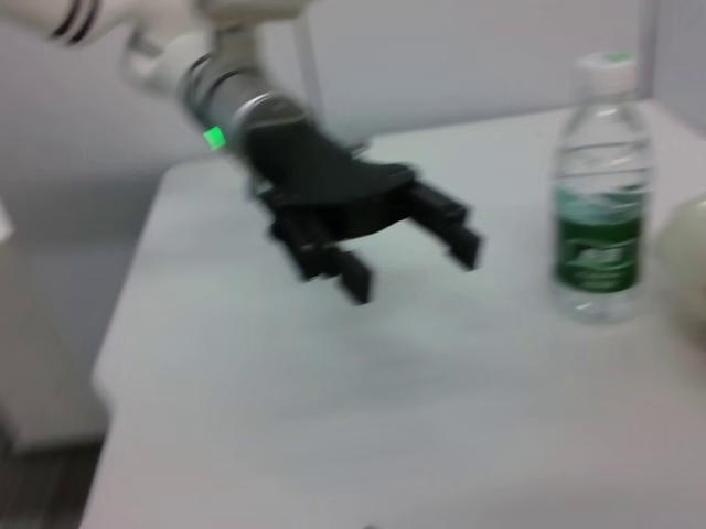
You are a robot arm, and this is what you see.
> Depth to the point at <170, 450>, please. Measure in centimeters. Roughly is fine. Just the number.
41
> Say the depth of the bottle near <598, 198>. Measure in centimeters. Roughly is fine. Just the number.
41
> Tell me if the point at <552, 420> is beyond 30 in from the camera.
No
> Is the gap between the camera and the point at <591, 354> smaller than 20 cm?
No
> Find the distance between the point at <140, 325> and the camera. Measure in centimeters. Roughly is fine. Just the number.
52
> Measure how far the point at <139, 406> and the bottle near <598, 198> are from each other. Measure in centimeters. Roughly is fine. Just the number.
32
